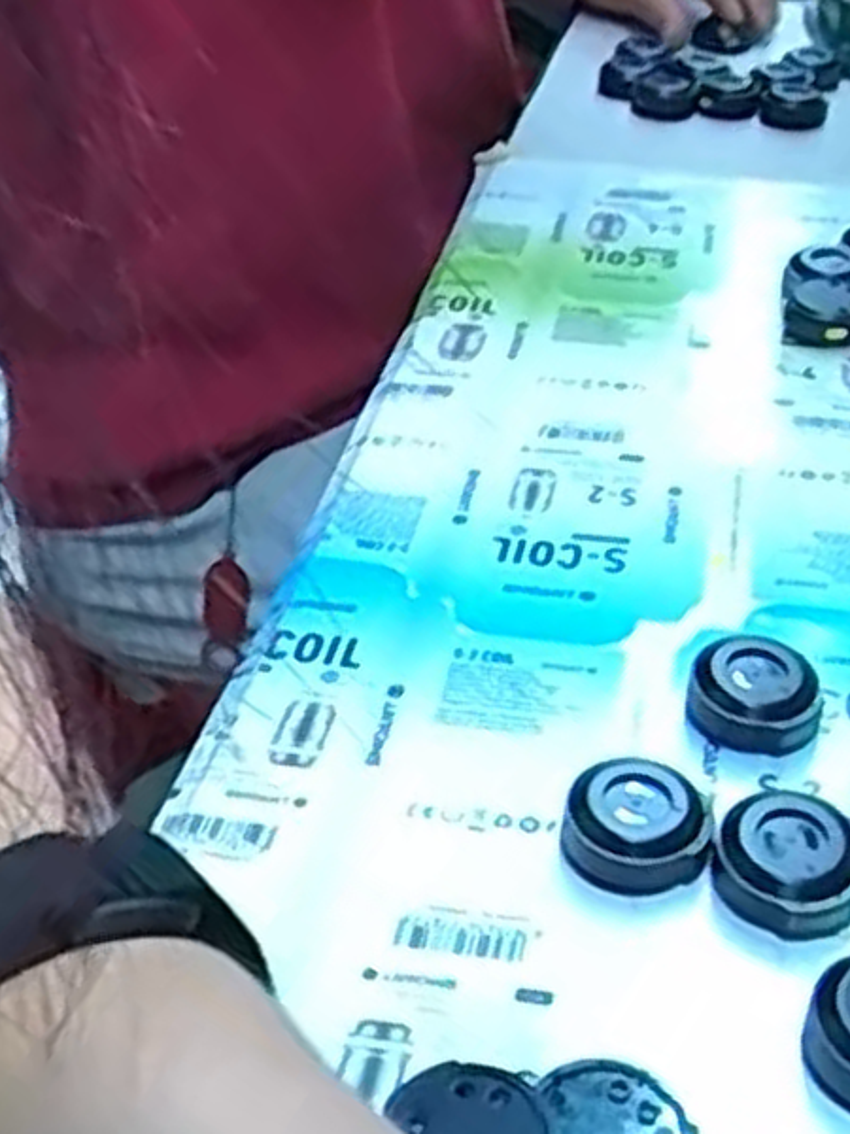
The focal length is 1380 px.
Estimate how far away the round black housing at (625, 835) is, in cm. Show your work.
Edges: (560, 826), (710, 826)
Physical size ≈ 3.2 cm
Size in pixels = 710 − 560 = 150 px
Depth = focal length × physical size / size in pixels = 1380 × 3.2 / 150 = 29.4 cm
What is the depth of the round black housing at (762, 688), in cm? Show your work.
Edges: (685, 703), (822, 703)
Physical size ≈ 3.2 cm
Size in pixels = 822 − 685 = 137 px
Depth = focal length × physical size / size in pixels = 1380 × 3.2 / 137 = 32.2 cm
